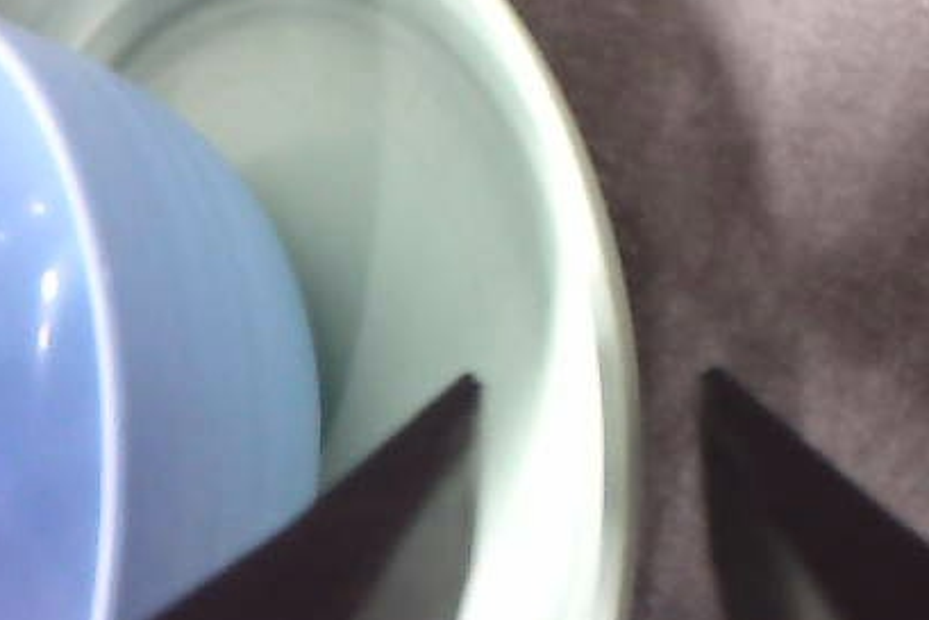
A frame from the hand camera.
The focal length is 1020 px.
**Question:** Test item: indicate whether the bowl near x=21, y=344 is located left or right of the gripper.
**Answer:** left

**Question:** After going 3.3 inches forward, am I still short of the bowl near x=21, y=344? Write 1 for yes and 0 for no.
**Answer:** 0

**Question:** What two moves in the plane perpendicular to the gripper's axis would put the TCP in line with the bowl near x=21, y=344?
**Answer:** 4.2 inches left; 1.2 inches down

